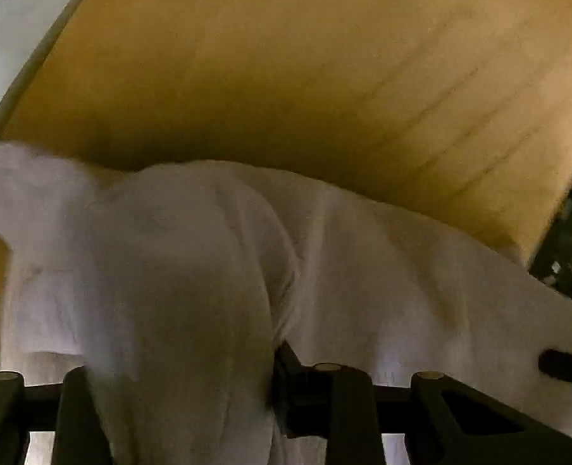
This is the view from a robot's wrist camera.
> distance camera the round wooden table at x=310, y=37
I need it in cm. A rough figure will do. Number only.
25
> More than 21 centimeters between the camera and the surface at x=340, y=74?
Yes
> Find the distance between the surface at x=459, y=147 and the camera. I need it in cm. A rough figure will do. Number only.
34
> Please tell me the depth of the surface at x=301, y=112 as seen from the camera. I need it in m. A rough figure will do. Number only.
0.27
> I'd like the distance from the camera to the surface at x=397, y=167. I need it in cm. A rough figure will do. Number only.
32
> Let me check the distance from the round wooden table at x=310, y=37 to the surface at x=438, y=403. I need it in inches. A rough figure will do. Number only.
9
